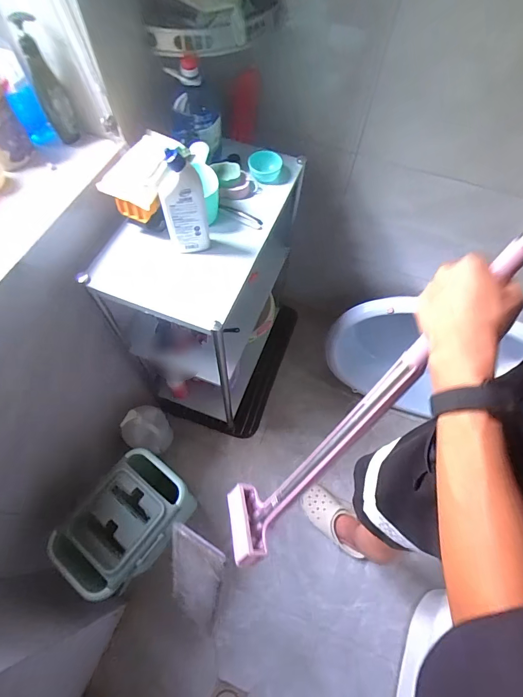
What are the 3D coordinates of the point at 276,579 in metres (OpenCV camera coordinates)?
(0.050, 0.784, 1.225)

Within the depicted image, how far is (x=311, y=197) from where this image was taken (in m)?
1.129

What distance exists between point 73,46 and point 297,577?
152.8 centimetres

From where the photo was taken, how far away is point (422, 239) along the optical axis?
125.7 centimetres

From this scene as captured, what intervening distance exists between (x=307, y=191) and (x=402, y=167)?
276 millimetres

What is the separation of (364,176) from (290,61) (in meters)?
0.367

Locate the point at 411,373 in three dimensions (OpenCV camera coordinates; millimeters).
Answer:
(179, 30, 432)

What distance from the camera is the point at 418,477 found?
497 millimetres

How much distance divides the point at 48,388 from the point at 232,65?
2.990ft

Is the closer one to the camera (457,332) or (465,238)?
(457,332)

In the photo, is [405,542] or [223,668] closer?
[405,542]

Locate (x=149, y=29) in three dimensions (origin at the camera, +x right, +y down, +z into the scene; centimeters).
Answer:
(-22.9, -64.9, 73.5)

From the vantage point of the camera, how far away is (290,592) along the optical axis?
1214mm

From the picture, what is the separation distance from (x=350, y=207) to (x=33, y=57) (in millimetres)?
874

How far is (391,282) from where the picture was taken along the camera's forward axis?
147.0 centimetres

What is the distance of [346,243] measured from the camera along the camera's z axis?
1314mm

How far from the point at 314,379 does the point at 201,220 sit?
0.934 metres

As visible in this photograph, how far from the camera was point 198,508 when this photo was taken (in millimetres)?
1317

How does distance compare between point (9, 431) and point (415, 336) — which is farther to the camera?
point (415, 336)

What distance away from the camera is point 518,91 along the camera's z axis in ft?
2.662

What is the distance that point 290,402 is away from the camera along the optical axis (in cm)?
151.8

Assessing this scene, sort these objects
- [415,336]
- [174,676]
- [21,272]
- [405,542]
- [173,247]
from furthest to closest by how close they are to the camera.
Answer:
1. [415,336]
2. [174,676]
3. [173,247]
4. [21,272]
5. [405,542]

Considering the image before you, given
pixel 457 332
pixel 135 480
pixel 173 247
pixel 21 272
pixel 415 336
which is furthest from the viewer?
pixel 415 336
